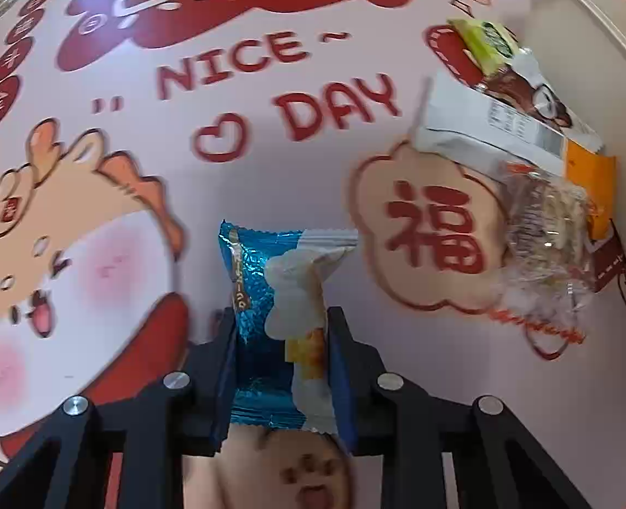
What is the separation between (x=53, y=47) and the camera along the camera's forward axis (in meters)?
0.178

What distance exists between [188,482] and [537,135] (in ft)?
0.735

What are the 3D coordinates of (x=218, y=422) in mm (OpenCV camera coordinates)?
(-22, 41, 71)

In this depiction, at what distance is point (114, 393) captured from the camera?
118 millimetres

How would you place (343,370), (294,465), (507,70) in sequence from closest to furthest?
(343,370) < (294,465) < (507,70)

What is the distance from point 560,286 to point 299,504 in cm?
14.5

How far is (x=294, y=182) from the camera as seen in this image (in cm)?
15.0

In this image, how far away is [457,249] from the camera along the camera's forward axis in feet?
0.479

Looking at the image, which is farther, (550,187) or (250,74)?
(250,74)

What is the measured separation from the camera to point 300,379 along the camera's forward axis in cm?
10.6

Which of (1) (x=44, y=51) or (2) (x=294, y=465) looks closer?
(2) (x=294, y=465)

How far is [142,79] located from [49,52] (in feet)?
0.416

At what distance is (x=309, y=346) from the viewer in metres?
0.107

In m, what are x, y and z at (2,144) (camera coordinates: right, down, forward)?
(-0.214, -0.073, 0.149)

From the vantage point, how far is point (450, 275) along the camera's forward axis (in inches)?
5.60

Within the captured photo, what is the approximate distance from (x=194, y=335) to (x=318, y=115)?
121 millimetres

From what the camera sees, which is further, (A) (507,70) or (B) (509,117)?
(A) (507,70)

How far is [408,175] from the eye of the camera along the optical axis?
155mm

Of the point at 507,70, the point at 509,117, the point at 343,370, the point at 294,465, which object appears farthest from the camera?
the point at 507,70

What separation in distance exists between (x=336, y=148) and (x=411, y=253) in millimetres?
61

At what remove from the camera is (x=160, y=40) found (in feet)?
0.580

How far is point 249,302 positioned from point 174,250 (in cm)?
5.2

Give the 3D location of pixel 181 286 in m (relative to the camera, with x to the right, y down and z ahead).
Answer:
(-0.055, 0.014, 0.134)
